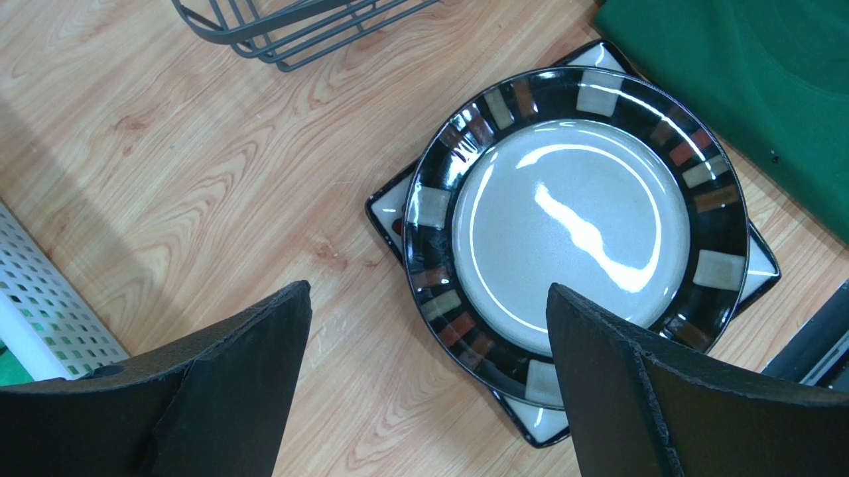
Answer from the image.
Is the round dark-rimmed plate at pixel (576, 193) beyond a 10 cm straight-line reach from the fingertips of the gripper?
1) No
2) Yes
2) Yes
are my fingertips right of the green cloth at pixel (747, 57)?
1) No
2) Yes
1) No
Assuming the round dark-rimmed plate at pixel (576, 193) stays put, should the green cloth at pixel (747, 57) be carried down or up in the picture to reach it?
1) down
2) up
1) down
